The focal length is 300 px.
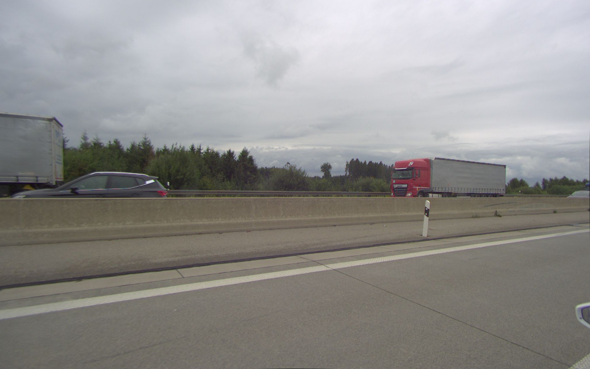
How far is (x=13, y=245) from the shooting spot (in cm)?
583

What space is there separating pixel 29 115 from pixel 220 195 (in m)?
11.4

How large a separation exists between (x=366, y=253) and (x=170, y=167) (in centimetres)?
3918

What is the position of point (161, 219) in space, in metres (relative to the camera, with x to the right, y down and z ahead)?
(-3.34, 0.78, 7.43)

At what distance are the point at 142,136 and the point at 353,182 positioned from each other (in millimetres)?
44588

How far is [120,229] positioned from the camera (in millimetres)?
6907

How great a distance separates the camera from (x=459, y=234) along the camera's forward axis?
32.8 ft

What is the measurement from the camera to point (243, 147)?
187ft

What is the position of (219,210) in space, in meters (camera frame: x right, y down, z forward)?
(-2.10, 0.60, 8.16)

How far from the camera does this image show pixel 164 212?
747 cm

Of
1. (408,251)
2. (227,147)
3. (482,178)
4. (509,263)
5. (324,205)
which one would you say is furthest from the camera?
(227,147)

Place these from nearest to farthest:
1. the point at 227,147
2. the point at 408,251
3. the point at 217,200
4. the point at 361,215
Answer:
the point at 408,251
the point at 217,200
the point at 361,215
the point at 227,147

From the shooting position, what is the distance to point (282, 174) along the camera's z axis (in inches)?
2072

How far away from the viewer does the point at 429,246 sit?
7744 millimetres

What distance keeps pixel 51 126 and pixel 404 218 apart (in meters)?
16.0

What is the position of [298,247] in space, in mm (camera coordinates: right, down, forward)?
(26, 1373, 7112)

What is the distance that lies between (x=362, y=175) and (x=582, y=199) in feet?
173

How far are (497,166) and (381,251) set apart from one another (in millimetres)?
34876

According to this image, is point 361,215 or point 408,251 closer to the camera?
point 408,251

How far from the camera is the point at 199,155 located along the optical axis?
5129 centimetres

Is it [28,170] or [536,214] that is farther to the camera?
[536,214]

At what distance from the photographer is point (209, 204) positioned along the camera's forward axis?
8.06 meters
